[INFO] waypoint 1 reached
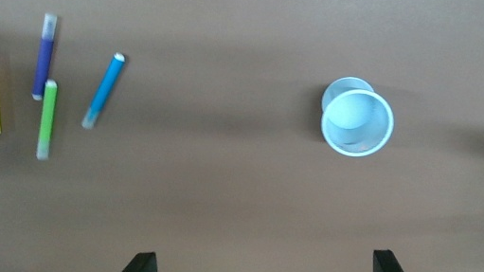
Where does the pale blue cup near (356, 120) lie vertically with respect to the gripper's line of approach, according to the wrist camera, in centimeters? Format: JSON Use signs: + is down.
{"down_cm": -1.9}

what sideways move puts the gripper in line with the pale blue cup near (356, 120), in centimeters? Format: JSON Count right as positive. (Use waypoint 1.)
{"right_cm": 11.5}

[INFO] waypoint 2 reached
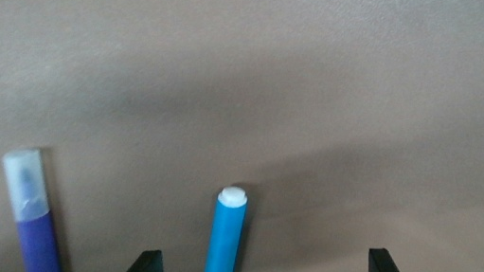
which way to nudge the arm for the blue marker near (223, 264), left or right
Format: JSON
{"answer": "left"}

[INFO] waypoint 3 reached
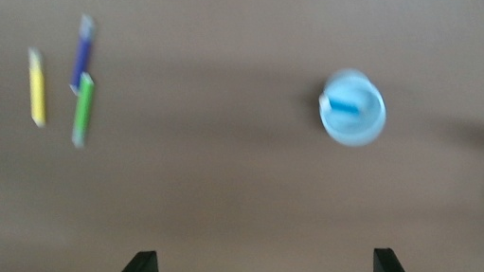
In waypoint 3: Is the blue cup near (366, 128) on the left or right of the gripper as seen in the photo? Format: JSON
{"answer": "right"}

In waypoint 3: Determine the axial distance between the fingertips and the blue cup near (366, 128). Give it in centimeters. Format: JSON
{"answer_cm": 39.0}

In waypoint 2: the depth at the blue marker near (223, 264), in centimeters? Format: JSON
{"answer_cm": 20.1}

